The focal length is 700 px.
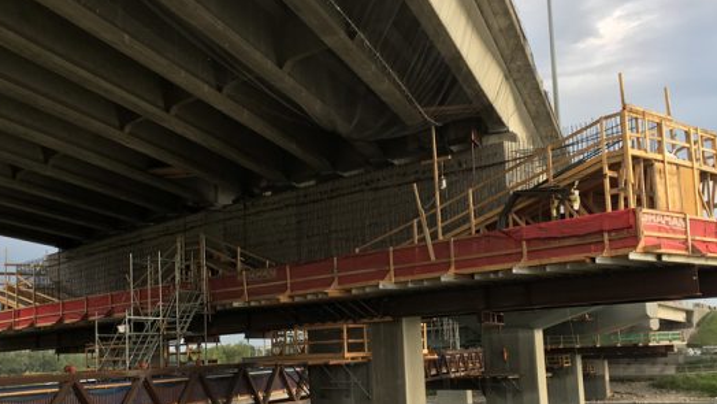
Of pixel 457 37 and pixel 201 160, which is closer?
pixel 457 37

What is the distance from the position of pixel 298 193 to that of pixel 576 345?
41.5 m

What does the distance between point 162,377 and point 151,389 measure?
1752mm

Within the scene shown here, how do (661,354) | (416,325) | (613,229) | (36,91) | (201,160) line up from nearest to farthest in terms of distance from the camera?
(613,229), (36,91), (416,325), (201,160), (661,354)

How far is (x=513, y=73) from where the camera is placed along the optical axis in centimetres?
2608

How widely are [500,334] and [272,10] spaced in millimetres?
29109

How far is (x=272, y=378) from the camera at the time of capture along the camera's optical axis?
26.4 meters

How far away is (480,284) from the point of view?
22331mm

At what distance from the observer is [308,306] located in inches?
1053

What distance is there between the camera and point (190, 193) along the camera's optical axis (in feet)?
111

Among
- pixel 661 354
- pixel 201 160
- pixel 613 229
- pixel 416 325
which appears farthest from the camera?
pixel 661 354

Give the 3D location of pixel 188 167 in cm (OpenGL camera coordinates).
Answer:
(-697, 139, -2924)

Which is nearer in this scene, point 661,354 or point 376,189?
point 376,189

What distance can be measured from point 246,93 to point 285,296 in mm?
7024

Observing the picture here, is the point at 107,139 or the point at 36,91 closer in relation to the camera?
the point at 36,91

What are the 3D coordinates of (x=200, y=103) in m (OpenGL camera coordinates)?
(-5.60, 3.50, -25.40)

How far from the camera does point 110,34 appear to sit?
1766 centimetres

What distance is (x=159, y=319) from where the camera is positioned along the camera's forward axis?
87.8 ft

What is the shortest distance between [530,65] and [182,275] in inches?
737

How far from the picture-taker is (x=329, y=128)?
26113 millimetres

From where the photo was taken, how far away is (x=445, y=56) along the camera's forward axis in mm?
21030

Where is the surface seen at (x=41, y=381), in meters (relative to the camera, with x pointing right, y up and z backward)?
(-7.79, -4.42, -17.55)

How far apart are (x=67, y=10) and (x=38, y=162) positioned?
13.7 meters
